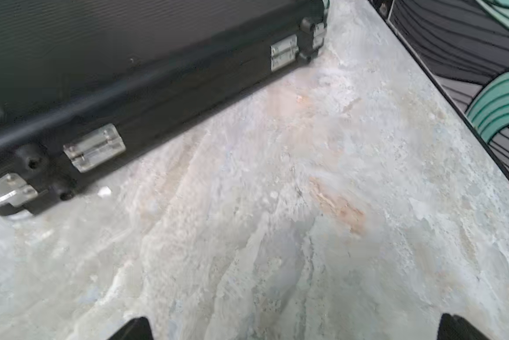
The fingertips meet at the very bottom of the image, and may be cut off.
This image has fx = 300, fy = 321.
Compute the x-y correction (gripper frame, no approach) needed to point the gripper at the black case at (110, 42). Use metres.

0.136 metres left, then 0.066 metres up.

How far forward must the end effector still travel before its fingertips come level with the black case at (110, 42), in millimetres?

173 millimetres.

